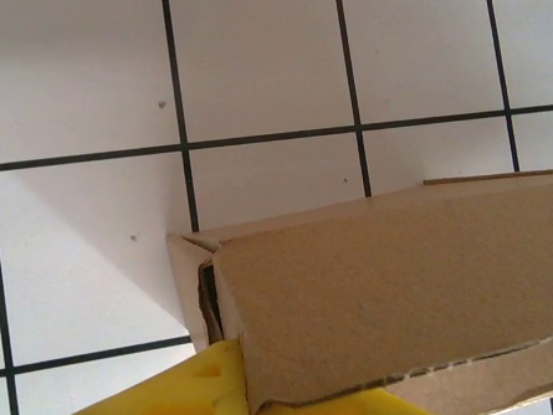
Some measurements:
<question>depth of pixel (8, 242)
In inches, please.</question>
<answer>9 inches.</answer>
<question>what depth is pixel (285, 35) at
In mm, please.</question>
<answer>275 millimetres.</answer>
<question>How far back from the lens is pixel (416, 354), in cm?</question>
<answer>7 centimetres.</answer>
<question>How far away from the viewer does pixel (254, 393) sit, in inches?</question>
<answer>3 inches.</answer>
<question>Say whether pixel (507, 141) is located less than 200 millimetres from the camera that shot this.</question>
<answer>Nope.</answer>
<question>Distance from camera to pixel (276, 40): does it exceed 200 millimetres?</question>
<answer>Yep.</answer>
